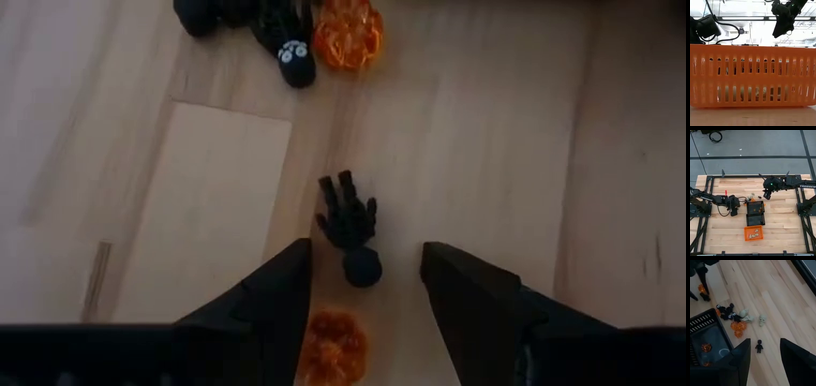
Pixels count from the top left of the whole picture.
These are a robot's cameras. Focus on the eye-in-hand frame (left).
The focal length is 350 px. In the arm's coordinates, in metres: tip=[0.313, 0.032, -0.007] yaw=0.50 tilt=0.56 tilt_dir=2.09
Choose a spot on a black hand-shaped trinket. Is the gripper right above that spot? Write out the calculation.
Black hand-shaped trinket: pixel (350, 223)
Spot straight below the gripper: (377, 256)
Error right in the image ≈ -0.009 m
Error up in the image ≈ 0.009 m
Image right, in the arm's axes = (cos(yaw), sin(yaw)) = (cos(0.50), sin(0.50)) = (0.878, 0.479)
Image up, in the arm's axes = (-sin(yaw), cos(yaw)) = (-0.479, 0.878)
Move = error right × image right + error up × image up = -0.009 × (0.878, 0.479) + 0.009 × (-0.479, 0.878) = (-0.012, 0.004) m
Goal = tip + move = (0.313, 0.032) + (-0.012, 0.004) = (0.301, 0.036) m
Length of the move = √((-0.012)² + 0.004²) = 0.013 m
Lined up (within 0.02 m)? 0.013 < 0.02, so yes
